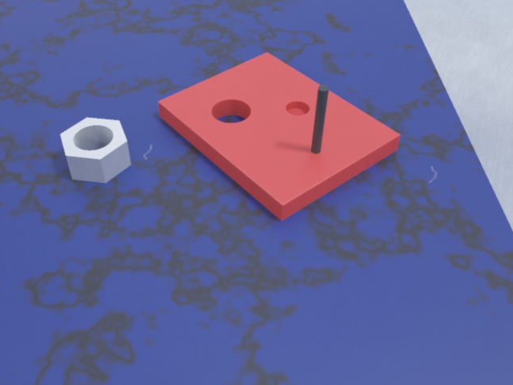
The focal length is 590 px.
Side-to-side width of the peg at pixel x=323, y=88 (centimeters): 0.4
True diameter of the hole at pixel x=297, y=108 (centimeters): 1.1
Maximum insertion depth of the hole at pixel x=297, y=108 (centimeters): 0.4
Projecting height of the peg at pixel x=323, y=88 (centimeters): 3.1
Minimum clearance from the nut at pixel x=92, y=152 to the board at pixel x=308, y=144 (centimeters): 2.4
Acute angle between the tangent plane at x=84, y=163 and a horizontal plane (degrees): 90
